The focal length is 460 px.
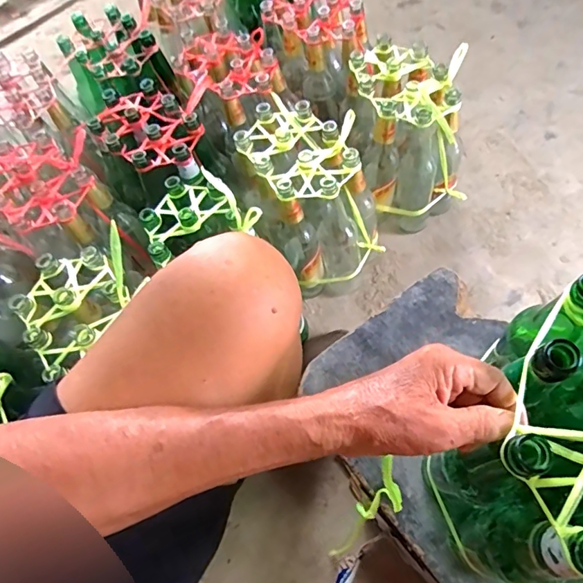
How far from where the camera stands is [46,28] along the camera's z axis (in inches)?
63.02

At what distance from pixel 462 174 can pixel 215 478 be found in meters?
0.96

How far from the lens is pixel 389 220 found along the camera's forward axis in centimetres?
99.9

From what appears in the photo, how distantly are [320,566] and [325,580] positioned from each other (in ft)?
0.07

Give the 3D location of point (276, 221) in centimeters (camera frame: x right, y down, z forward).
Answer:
(-2.4, -12.0, 82.0)

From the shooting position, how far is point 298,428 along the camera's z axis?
28.4 cm

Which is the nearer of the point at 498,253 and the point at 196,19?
the point at 498,253

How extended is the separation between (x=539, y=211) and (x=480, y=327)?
1.704 feet

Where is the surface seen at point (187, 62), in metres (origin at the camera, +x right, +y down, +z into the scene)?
(-0.199, -0.441, 0.943)

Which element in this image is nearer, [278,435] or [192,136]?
[278,435]

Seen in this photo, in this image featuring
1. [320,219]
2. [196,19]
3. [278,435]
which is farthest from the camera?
[196,19]

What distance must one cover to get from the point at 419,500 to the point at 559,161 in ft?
2.93

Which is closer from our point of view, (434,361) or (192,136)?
(434,361)

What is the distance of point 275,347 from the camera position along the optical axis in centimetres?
33.8

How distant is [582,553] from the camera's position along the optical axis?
253 millimetres

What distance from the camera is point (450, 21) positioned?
1.37 m

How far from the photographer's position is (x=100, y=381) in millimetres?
324

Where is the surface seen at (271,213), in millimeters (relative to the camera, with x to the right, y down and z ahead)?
(-33, -135, 822)

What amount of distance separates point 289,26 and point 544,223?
66.5 cm

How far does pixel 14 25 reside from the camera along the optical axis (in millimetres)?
1681

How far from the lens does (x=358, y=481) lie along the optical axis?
0.53m

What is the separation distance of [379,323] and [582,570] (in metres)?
0.39

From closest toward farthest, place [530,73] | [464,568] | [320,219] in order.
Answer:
[464,568], [320,219], [530,73]
